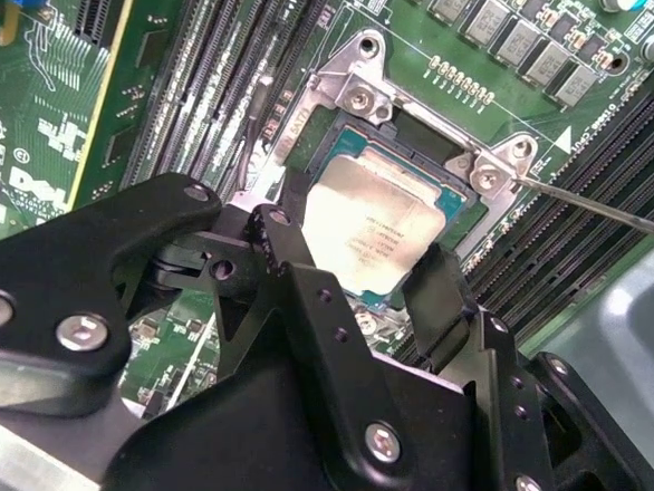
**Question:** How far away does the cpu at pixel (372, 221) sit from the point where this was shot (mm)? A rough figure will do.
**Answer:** The cpu at pixel (372, 221) sits about 144 mm away.

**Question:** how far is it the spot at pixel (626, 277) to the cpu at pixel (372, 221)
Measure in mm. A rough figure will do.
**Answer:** About 96 mm apart.

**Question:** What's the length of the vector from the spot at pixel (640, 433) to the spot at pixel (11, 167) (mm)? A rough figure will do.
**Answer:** The distance is about 219 mm.

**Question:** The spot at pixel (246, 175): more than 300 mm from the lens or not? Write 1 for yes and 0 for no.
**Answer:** 0

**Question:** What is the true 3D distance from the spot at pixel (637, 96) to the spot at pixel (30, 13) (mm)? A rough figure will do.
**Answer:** Somewhere around 176 mm.

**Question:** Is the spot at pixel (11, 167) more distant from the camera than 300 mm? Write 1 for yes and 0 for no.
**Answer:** 0

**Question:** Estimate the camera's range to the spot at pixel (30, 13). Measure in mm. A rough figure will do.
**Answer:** Roughly 127 mm.

